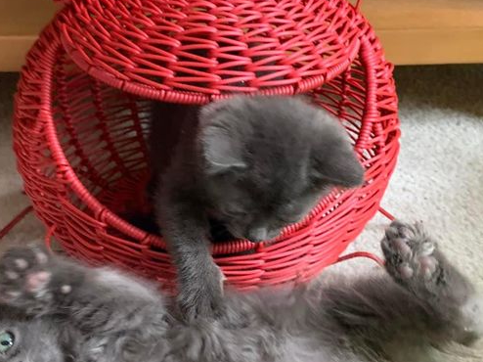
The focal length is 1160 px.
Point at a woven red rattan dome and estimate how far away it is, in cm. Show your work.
Pixel: (210, 28)
Opposite edges: (58, 22), (363, 28)
Apparent size = √((363 - 58)² + (28 - 22)²) = 305 px
Physical size ≈ 20.5 cm
Distance from the camera = focal length × physical size / apparent size = 1160 × 20.5 / 305 = 78.0 cm
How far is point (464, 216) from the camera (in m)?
0.968
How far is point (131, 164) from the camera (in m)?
1.027
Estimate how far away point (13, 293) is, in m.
0.756
